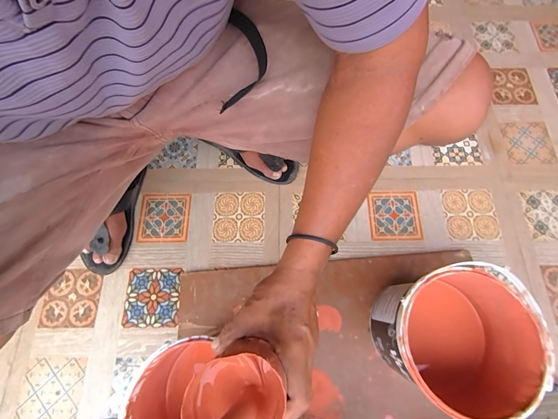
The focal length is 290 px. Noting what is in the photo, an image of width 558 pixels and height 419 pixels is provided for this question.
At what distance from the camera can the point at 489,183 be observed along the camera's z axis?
62.7 centimetres

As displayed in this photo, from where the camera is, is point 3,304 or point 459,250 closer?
point 3,304

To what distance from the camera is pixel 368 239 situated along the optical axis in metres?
0.610

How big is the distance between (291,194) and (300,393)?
41.7 centimetres

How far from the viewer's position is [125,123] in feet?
1.255

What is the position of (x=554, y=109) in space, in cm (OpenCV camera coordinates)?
(67.5, -24.6, 67.8)

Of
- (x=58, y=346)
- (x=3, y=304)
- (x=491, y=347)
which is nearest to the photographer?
(x=3, y=304)

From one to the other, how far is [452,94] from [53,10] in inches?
13.32

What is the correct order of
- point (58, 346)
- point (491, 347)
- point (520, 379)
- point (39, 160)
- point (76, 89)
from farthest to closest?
point (58, 346) > point (491, 347) > point (520, 379) > point (39, 160) > point (76, 89)

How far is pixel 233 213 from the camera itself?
0.637m

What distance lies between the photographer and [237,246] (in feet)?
2.022

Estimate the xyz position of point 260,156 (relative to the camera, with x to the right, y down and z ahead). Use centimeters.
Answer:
(-4.0, -11.6, 61.9)

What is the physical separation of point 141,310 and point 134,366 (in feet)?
0.323

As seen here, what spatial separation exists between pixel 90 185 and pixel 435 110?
41.9 centimetres

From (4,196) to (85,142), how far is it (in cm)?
10.1

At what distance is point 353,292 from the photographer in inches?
22.49

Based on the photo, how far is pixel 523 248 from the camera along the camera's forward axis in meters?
0.586

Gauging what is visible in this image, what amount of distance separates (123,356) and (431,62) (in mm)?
688

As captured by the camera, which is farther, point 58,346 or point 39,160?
point 58,346

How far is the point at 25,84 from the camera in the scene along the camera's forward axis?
207mm

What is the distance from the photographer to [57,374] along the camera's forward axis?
565mm

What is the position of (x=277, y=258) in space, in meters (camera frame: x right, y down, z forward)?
(-0.002, 0.100, 0.599)

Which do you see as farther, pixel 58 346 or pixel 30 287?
pixel 58 346
